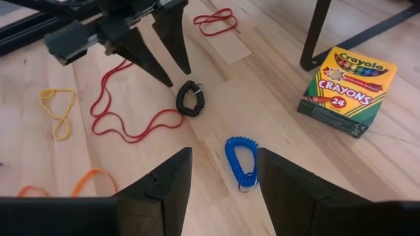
Question: need distance the crayon box @ 348,81 to pixel 346,62
Give it in metres.
Answer: about 0.032 meters

Question: closest to cam between the crayon box @ 348,81 and pixel 130,37?
Answer: pixel 130,37

Question: Could you estimate how far pixel 214,35 is from the camera (metres)?
Answer: about 0.362 meters

Question: How far off is pixel 130,37 from pixel 369,104 (metres)?
Answer: about 0.254 meters

Question: How far away does pixel 369,104 sit from the point where this was shot (metres)?
Answer: about 0.222 meters

Question: Quick one: pixel 34,33 or pixel 346,62, which is farther out from the camera?
Answer: pixel 34,33

Question: Which sits closer to the camera, pixel 315,57 or pixel 106,212, in this frame?
Answer: pixel 106,212

